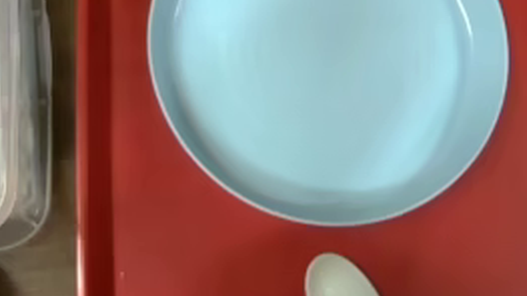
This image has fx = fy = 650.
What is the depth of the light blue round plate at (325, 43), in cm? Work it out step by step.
Actual span ~ 18.5 cm
Edges: (149, 49), (507, 49)
Span in the image = 507 - 149 = 358 px
Distance from the camera = focal length * actual span / span in the image = 650 * 18.5 / 358 = 33.6 cm
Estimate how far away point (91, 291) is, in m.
0.30
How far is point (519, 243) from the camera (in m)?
0.34
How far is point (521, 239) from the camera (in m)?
0.34
